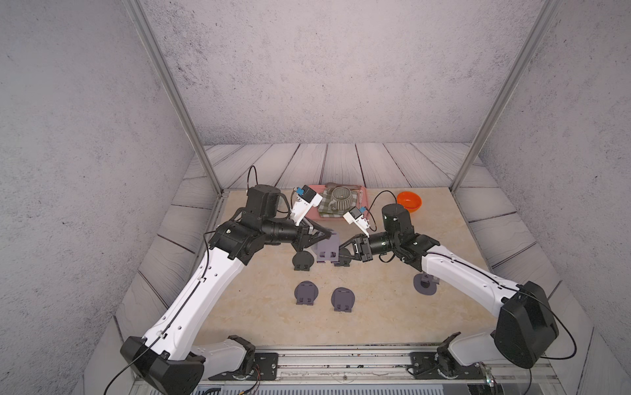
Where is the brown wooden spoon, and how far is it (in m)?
(331, 185), 1.240 m
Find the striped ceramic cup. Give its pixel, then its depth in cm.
(342, 201), 108.1 cm
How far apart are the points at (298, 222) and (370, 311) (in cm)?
48.5
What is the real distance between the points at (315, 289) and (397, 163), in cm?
68.6
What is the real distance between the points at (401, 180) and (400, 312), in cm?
64.2
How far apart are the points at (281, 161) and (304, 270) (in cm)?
51.7
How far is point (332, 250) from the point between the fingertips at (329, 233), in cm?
4.6
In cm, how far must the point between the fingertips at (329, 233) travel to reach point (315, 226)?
6.0
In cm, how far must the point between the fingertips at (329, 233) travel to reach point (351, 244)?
7.9
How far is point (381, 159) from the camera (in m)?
1.148
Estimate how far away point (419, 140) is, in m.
1.066
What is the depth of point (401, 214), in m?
0.618
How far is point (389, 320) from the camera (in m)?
0.840
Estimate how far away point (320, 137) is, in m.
1.061
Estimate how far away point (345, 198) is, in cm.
108.6
